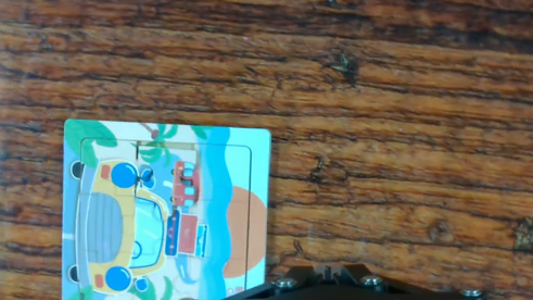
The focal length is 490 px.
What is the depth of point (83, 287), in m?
0.363
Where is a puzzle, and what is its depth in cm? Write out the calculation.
Position in the image: (165, 183)
Edges: (63, 220), (265, 229)
Size in pixels = √((265 - 63)² + (229 - 220)²) = 202 px
True size ≈ 15.0 cm
Depth = focal length · true size / size in pixels = 490 · 15.0 / 202 = 36.4 cm
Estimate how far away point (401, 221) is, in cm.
35.3
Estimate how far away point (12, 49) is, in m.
0.359
